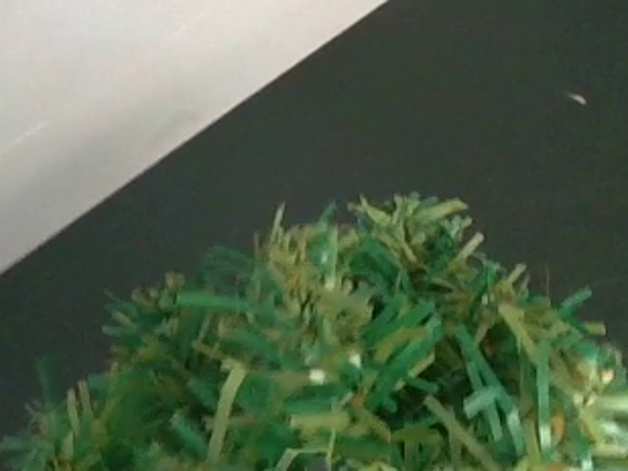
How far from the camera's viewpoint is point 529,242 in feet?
1.454

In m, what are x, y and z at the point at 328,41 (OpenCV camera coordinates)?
(0.009, -0.127, 0.523)

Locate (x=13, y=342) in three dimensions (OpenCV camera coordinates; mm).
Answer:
(-167, 59, 436)

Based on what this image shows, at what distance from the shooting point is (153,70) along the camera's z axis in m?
0.435

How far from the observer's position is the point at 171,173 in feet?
1.581

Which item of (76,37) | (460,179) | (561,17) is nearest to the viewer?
(76,37)

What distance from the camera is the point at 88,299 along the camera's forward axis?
0.446m

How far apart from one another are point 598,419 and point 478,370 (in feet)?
0.068

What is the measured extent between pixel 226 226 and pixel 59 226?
0.327ft

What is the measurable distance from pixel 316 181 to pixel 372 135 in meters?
0.047

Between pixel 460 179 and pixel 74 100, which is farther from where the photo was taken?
pixel 460 179

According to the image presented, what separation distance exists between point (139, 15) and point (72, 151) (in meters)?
0.085

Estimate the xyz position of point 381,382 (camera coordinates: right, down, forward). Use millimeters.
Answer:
(9, 21, 114)

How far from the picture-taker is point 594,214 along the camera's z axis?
0.449 m

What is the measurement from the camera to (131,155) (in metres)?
0.469

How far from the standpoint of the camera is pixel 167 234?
46.2 cm

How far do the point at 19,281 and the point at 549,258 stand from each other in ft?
0.980

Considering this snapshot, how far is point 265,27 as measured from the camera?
47.4 centimetres

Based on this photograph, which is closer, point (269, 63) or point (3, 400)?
point (3, 400)

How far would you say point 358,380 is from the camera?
0.112 m

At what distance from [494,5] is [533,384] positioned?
1.478 ft

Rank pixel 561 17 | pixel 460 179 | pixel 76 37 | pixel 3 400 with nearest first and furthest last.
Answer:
pixel 76 37 → pixel 3 400 → pixel 460 179 → pixel 561 17
